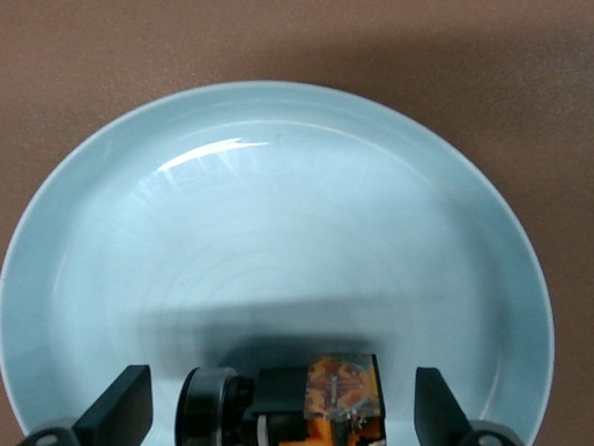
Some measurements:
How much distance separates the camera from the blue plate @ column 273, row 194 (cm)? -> 14.9 cm
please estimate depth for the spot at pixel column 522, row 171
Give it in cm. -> 14.5 cm
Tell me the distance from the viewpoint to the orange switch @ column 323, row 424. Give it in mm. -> 136 mm
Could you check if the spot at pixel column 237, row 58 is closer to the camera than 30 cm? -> yes
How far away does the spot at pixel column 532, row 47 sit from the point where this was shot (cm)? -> 13.6 cm
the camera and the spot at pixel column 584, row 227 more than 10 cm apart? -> yes
